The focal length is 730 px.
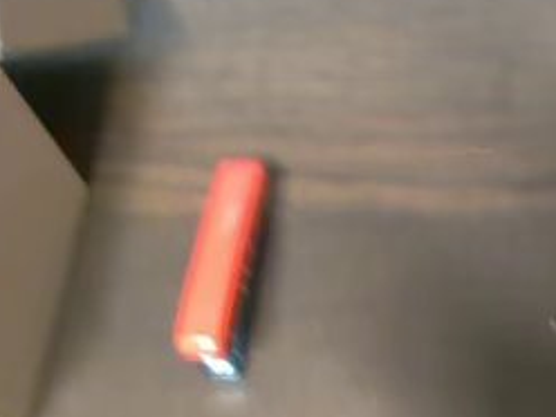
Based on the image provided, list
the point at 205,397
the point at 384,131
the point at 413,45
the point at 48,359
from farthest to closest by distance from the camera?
the point at 413,45, the point at 384,131, the point at 48,359, the point at 205,397

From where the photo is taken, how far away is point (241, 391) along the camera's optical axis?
325 millimetres

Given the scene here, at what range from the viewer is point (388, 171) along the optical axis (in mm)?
371

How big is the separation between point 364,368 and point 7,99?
0.191 metres

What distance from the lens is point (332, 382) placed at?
0.318 m

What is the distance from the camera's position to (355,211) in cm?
36.2

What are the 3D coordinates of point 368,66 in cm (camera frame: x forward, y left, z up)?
(41.0, -5.2, 7.9)

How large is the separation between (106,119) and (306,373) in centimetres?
19.1

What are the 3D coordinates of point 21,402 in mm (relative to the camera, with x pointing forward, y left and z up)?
(330, 111, -86)

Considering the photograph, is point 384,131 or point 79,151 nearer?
point 384,131

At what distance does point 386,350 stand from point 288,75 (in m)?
0.173

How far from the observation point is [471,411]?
29.9cm

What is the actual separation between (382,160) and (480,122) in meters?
0.056

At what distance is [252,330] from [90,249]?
9.8 cm

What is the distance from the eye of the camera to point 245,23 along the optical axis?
444 mm

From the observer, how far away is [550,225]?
1.108 feet

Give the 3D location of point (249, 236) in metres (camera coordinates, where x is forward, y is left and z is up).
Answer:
(0.335, 0.012, -0.013)

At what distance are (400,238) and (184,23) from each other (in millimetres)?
198

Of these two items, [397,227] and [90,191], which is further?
[90,191]

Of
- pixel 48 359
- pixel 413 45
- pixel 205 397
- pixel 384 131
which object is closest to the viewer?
pixel 205 397

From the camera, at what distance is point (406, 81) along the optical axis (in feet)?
1.310

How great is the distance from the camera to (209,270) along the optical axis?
1.046 feet

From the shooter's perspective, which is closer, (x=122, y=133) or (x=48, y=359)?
(x=48, y=359)
